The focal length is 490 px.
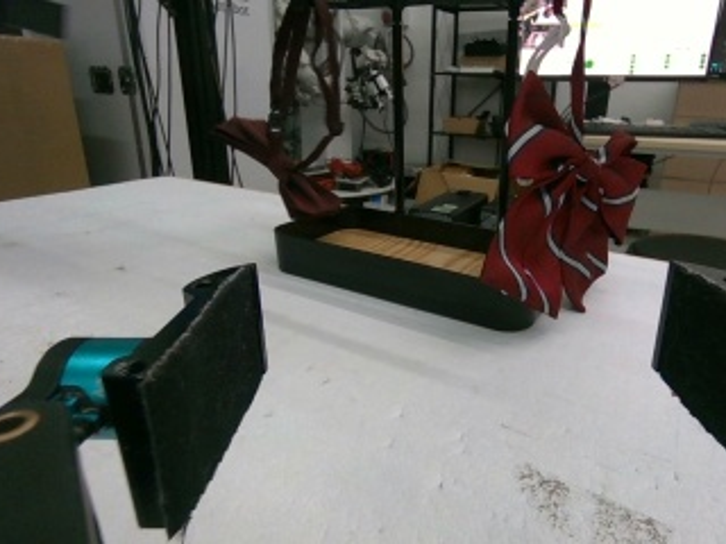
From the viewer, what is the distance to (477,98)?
313.9cm

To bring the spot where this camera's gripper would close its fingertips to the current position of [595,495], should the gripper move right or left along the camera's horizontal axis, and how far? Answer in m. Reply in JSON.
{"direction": "right", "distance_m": 0.062}

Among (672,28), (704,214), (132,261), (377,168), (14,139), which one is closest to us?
(132,261)

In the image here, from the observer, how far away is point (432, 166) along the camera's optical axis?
2.984 meters

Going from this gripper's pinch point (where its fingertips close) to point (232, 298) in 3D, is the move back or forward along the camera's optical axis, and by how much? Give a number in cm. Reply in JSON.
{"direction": "back", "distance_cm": 2.4}

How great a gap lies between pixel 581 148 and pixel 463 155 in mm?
3129

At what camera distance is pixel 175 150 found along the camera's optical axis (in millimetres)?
1806

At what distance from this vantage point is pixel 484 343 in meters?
0.266

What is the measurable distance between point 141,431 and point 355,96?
3134 mm

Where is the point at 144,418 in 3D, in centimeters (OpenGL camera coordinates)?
(-2.6, -1.8, -6.3)

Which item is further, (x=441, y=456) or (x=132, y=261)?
(x=132, y=261)

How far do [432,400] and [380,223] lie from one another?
0.223m

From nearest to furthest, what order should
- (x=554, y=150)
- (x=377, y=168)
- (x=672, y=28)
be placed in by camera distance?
(x=554, y=150), (x=672, y=28), (x=377, y=168)

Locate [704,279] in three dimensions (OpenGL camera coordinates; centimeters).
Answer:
(6.1, -0.1, -8.3)

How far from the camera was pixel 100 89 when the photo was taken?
2180mm

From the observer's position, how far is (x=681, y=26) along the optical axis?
138.8cm

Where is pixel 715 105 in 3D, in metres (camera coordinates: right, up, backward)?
(1.493, 0.708, -1.943)

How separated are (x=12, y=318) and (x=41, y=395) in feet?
0.944

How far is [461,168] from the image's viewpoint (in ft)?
9.303

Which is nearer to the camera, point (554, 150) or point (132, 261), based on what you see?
point (554, 150)

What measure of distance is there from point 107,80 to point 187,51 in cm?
96.4

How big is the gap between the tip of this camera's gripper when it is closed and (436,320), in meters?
0.184

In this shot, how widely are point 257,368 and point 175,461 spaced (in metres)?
0.031

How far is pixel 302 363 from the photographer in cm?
25.1

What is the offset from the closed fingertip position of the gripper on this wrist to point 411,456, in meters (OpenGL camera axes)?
(0.000, -0.064, -0.076)

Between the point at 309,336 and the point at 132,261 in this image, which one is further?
the point at 132,261

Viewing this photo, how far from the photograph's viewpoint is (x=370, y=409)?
214 millimetres
